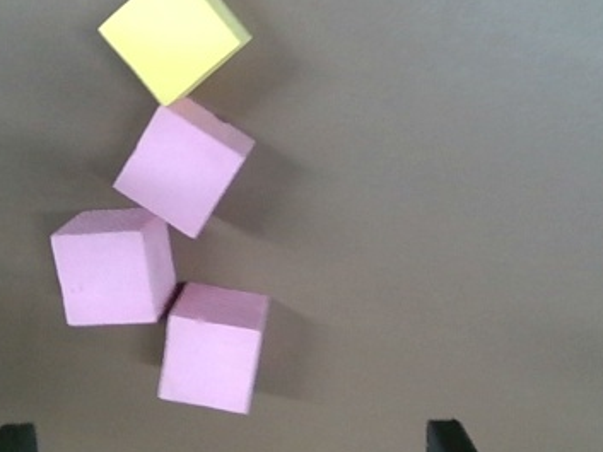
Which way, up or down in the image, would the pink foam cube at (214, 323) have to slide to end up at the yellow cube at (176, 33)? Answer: up
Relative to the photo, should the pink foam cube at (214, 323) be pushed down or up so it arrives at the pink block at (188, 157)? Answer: up
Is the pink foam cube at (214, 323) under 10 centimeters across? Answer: yes
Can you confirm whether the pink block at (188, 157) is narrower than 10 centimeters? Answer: yes
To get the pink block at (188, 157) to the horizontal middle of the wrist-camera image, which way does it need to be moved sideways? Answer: right
